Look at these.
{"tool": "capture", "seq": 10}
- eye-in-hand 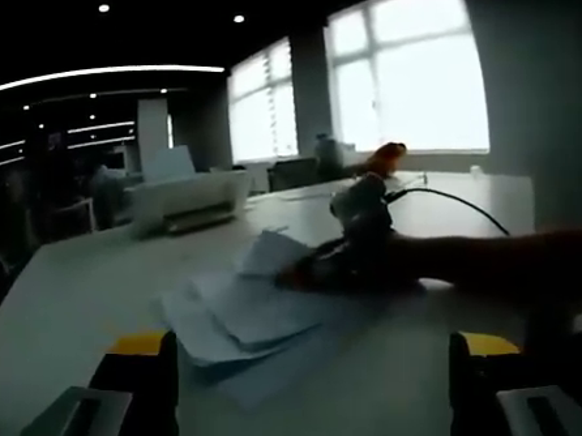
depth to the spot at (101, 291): 388 millimetres
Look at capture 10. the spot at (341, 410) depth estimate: 166 millimetres
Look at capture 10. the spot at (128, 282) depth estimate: 430 millimetres
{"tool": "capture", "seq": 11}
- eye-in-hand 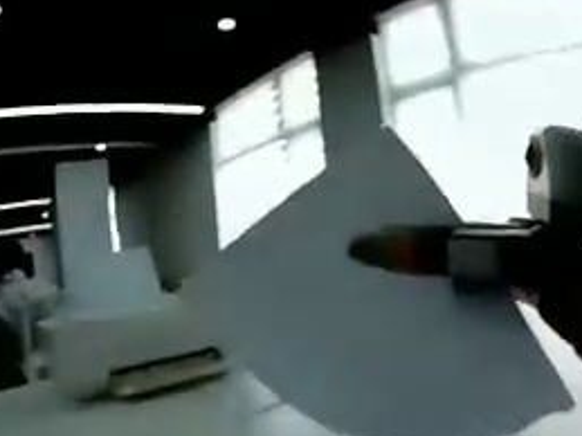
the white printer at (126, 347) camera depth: 830 millimetres
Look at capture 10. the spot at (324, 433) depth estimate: 146 millimetres
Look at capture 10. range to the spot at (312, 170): 2050 millimetres
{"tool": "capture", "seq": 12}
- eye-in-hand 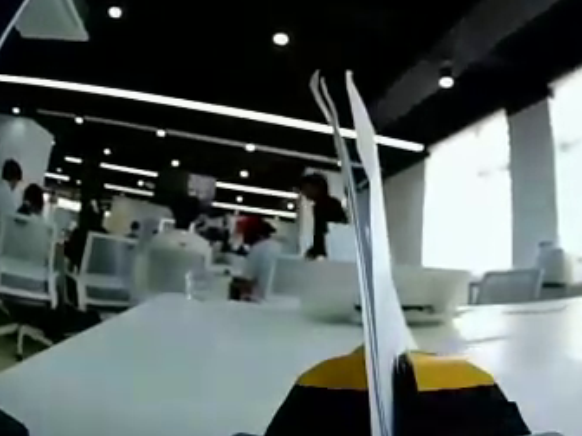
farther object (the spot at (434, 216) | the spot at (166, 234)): the spot at (434, 216)
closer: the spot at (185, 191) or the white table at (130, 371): the white table at (130, 371)
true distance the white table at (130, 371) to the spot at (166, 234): 2297 millimetres
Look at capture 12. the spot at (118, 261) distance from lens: 2405 millimetres
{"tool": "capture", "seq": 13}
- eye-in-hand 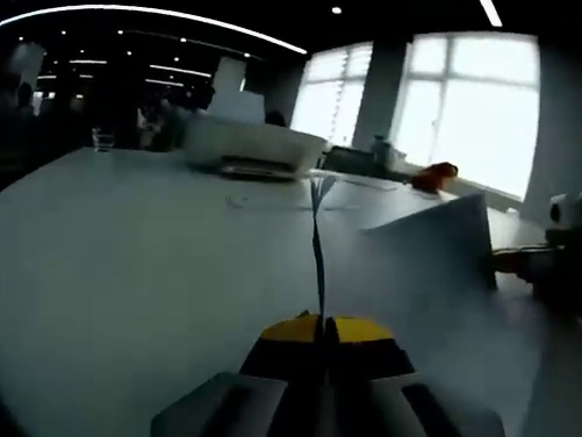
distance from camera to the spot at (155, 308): 138 millimetres
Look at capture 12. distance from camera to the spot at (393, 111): 4103 millimetres
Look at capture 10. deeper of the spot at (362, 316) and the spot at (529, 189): the spot at (529, 189)
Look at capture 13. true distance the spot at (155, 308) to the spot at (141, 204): 214 millimetres
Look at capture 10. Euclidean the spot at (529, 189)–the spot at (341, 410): 1310 millimetres
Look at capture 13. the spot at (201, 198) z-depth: 389 millimetres
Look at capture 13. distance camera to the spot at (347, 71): 3328 millimetres
